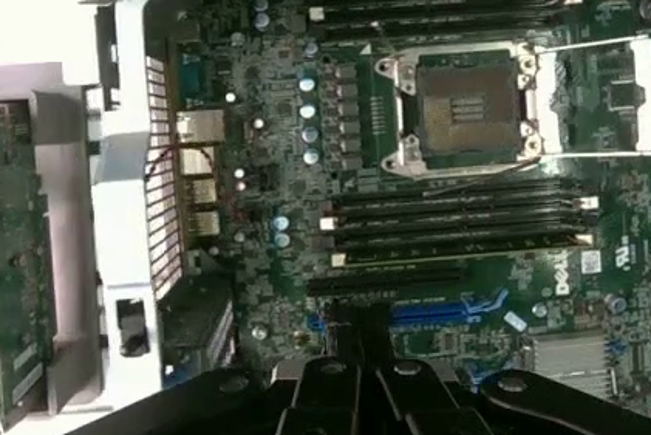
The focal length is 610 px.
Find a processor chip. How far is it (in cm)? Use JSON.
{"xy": [470, 104], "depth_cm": 35.0}
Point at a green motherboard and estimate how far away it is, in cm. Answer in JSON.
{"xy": [456, 140], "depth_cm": 35.1}
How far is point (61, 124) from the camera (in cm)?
35.6
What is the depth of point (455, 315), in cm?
35.2
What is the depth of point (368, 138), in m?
0.35
